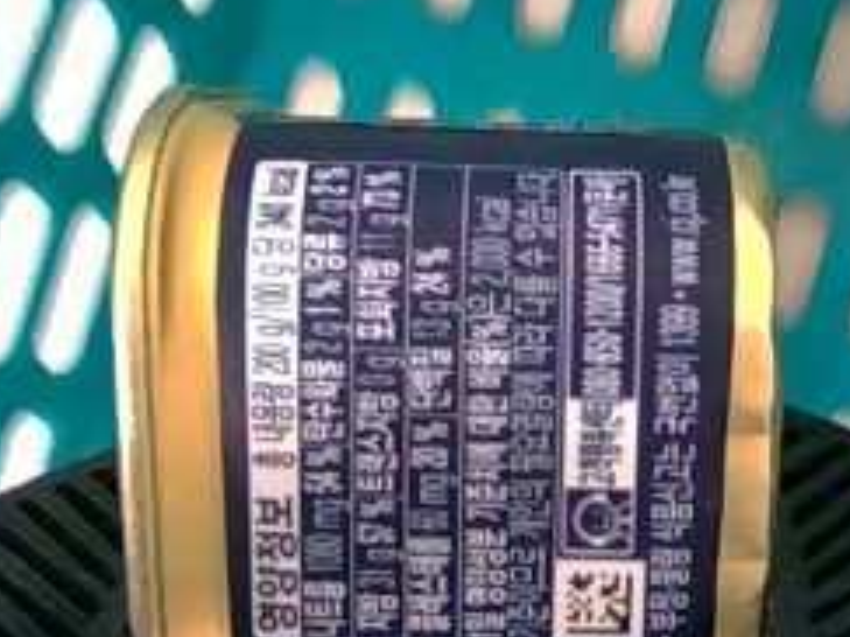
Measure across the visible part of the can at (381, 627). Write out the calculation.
Real span ≈ 4.7 cm
Edges: (137, 635), (759, 615)
Apparent span = √((759 − 137)² + (635 − 615)²) = 622 px
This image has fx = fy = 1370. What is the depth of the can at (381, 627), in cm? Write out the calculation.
Depth = focal length × real span / apparent span = 1370 × 4.7 / 622 = 10.4 cm
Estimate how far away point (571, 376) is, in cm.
10.1
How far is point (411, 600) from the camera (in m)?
0.103
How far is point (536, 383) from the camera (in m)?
0.100
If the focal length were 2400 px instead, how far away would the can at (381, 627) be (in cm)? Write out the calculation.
Depth = focal length × real span / apparent span = 2400 × 4.7 / 622 = 18.1 cm
